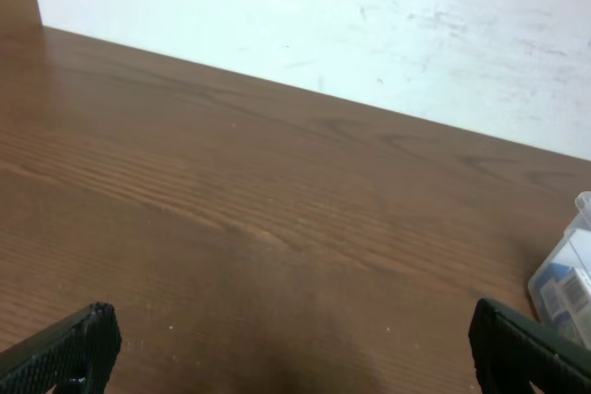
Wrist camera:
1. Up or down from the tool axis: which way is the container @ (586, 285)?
It's down.
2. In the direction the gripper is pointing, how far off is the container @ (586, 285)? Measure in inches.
Close to 5.6 inches.
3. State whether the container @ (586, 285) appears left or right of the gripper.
It's right for the container @ (586, 285).
